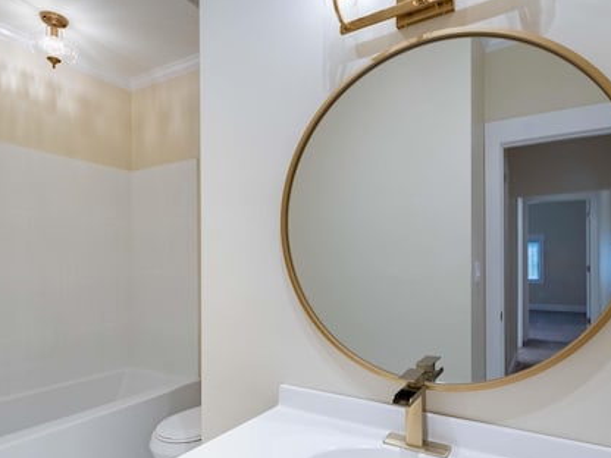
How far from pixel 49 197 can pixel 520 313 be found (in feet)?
9.08

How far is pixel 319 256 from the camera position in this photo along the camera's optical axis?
1164mm

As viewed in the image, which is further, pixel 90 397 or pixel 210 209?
pixel 90 397

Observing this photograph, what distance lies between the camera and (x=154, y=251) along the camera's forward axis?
2.91m

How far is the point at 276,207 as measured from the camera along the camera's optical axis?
1.24m

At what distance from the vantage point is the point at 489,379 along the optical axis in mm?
881

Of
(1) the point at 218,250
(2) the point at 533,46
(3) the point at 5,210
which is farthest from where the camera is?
(3) the point at 5,210

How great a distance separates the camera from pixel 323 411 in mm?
1069

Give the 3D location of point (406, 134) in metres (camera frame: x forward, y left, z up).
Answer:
(1.06, -0.27, 0.25)

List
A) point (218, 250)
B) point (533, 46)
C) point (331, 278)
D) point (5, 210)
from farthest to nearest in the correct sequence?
point (5, 210) > point (218, 250) > point (331, 278) > point (533, 46)

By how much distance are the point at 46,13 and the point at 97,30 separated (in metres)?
0.25

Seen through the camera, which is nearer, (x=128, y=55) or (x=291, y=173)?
(x=291, y=173)

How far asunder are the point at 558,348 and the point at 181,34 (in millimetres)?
2550

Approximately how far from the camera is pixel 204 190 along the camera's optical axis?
1402 mm

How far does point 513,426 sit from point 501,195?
0.54 metres

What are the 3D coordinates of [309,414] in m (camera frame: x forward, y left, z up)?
(1.09, -0.01, -0.54)

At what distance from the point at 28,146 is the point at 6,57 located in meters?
0.50

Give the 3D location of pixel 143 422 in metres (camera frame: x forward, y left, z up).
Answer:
(2.25, 0.96, -1.15)

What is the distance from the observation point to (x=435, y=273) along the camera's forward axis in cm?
100

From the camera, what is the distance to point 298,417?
1074mm

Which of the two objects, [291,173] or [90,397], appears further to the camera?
[90,397]

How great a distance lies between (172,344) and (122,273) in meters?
0.69

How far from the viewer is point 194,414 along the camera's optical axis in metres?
2.05
